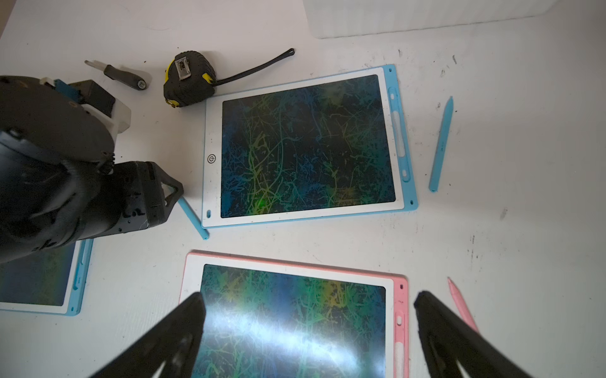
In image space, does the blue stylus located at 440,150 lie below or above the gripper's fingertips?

above

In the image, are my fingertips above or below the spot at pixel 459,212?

below

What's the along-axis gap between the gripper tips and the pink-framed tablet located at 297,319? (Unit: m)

0.096

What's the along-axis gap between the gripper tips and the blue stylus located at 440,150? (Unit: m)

0.191

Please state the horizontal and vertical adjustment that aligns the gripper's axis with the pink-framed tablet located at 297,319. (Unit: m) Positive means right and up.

[-0.010, -0.154]

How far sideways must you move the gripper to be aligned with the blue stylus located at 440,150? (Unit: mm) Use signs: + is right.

165

